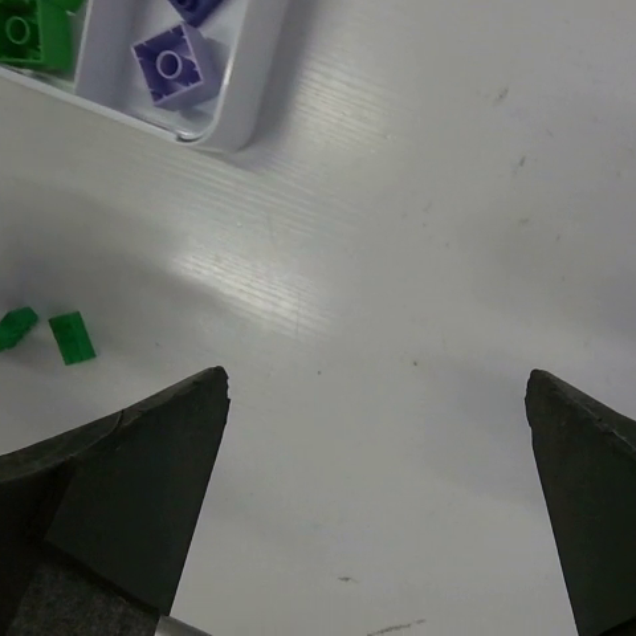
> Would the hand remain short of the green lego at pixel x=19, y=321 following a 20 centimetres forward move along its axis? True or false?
false
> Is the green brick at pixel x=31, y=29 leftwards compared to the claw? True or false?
true
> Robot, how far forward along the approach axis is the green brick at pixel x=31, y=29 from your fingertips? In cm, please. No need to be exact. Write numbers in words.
twenty-one centimetres
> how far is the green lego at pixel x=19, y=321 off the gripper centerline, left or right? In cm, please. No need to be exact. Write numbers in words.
left by twenty-four centimetres
